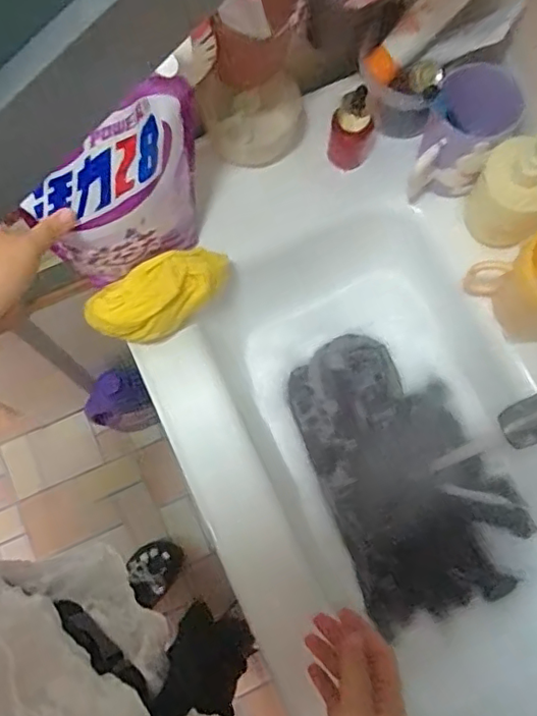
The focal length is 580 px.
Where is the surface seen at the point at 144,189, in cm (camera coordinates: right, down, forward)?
(-11.4, -15.3, 54.5)

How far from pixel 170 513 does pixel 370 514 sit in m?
0.861

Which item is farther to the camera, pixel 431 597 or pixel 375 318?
pixel 375 318

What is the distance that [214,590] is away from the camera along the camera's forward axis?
4.256 feet

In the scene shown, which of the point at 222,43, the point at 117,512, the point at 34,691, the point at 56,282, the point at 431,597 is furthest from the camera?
the point at 117,512

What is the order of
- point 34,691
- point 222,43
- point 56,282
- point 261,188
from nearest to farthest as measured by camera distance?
point 34,691
point 222,43
point 261,188
point 56,282

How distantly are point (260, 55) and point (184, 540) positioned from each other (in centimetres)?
109.5

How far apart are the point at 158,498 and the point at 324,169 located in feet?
3.215

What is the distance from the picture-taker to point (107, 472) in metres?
1.451

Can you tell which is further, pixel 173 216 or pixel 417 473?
pixel 417 473

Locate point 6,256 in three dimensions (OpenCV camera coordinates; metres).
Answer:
(-0.211, -0.081, 0.473)

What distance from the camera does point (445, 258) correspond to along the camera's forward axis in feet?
2.332

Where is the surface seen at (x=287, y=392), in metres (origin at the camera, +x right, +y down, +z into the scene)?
(0.023, 0.043, 0.703)

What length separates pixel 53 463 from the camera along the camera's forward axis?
145.5 cm

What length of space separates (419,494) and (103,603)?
38.1 cm

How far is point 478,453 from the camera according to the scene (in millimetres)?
690

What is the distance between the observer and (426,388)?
0.717 meters

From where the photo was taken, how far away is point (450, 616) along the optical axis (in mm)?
630

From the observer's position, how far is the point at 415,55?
65.0cm

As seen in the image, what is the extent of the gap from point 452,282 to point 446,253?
36mm

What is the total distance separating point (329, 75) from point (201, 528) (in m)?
1.039

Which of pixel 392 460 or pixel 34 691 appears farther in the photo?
pixel 392 460

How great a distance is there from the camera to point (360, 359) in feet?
2.324
